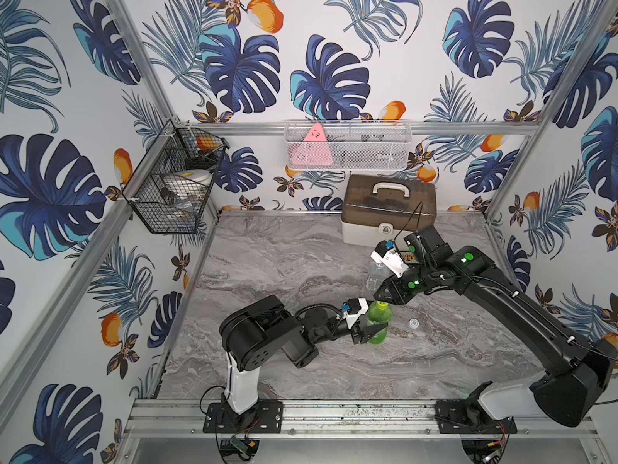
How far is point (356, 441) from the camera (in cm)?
73.1
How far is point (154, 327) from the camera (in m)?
0.88
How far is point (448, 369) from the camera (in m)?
0.84
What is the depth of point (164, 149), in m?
0.86
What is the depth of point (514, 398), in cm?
55.3
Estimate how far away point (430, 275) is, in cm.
55.7
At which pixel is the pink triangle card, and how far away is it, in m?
(314, 150), 0.914 m
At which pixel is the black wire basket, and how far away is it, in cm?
(169, 191), 84.1 cm
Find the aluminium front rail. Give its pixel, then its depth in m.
(360, 417), 0.772 m
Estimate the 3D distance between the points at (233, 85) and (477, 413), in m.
1.09
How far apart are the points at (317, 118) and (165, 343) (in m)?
0.88
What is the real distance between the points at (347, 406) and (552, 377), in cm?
51.8
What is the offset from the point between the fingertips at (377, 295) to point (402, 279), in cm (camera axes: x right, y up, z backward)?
4.5, 5.3, 8.6
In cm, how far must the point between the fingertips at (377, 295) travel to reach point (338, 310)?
11.1
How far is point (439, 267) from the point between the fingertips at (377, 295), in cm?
22.9
